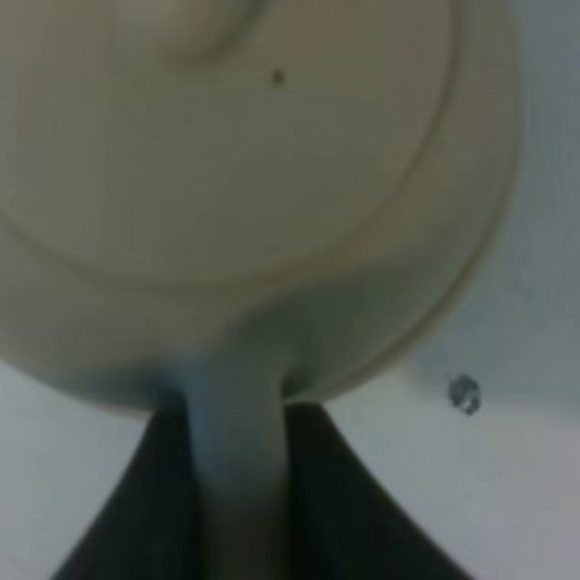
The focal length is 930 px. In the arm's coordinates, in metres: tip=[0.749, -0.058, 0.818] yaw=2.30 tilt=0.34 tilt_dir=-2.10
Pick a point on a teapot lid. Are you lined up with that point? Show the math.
Teapot lid: at (153, 83)
Going straight down, the gripper lands at: (218, 446)
Gap right in the picture ≈ -0.012 m
Gap up in the picture ≈ 0.048 m
Picture right, in the arm's axes = (cos(yaw), sin(yaw)) = (cos(2.30), sin(2.30)) = (-0.666, 0.746)
Picture up, in the arm's axes = (-sin(yaw), cos(yaw)) = (-0.746, -0.666)
Move = gap right * picture right + gap up * picture up = -0.012 * (-0.666, 0.746) + 0.048 * (-0.746, -0.666) = (-0.028, -0.041) m
Goal = tip + move = (0.749, -0.058) + (-0.028, -0.041) = (0.721, -0.099) m
Length of the move = sqrt((-0.028)^2 + (-0.041)^2) = 0.050 m
Lined up (within 0.02 m)? 0.050 >= 0.02, so no
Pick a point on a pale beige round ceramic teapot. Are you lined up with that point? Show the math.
Pale beige round ceramic teapot: at (186, 98)
Going straight down, the gripper lands at: (218, 446)
Gap right in the picture ≈ -0.007 m
Gap up in the picture ≈ 0.046 m
Picture right, in the arm's axes = (cos(yaw), sin(yaw)) = (cos(2.30), sin(2.30)) = (-0.666, 0.746)
Picture up, in the arm's axes = (-sin(yaw), cos(yaw)) = (-0.746, -0.666)
Move = gap right * picture right + gap up * picture up = -0.007 * (-0.666, 0.746) + 0.046 * (-0.746, -0.666) = (-0.030, -0.036) m
Goal = tip + move = (0.749, -0.058) + (-0.030, -0.036) = (0.719, -0.094) m
Length of the move = sqrt((-0.030)^2 + (-0.036)^2) = 0.047 m
Lined up (within 0.02 m)? 0.047 >= 0.02, so no
